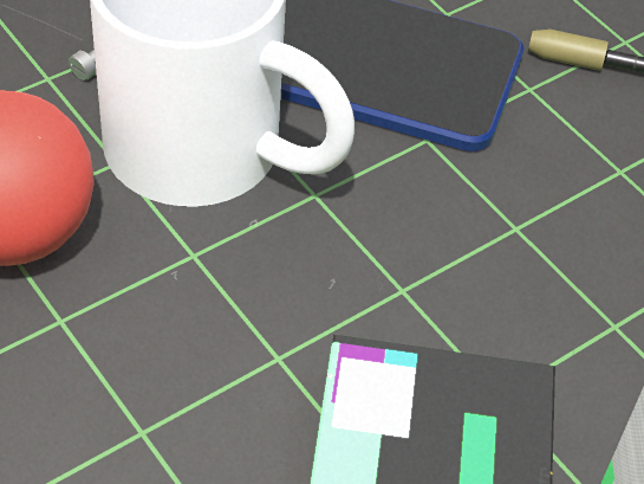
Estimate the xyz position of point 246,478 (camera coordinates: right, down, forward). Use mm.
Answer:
(-25, 77, 449)

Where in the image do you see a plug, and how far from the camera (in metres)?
(592, 53), 0.577 metres

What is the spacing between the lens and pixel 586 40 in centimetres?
57.8

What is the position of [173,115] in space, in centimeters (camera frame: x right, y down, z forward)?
(-5.2, -4.4, 48.6)

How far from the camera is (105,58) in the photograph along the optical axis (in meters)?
0.484

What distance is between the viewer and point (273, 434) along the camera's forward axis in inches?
18.11

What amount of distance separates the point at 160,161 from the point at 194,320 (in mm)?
61

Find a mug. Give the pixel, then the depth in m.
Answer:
(201,91), 0.477 m

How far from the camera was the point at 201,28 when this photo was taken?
541 mm

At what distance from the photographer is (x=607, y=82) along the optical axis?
0.581 metres

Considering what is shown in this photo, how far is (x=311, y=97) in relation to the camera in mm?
555

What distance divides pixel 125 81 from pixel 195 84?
0.086ft

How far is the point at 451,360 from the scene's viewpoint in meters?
0.452

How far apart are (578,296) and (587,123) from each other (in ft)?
0.299

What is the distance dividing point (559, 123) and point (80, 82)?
196mm

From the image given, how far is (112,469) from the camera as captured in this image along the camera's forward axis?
448 mm
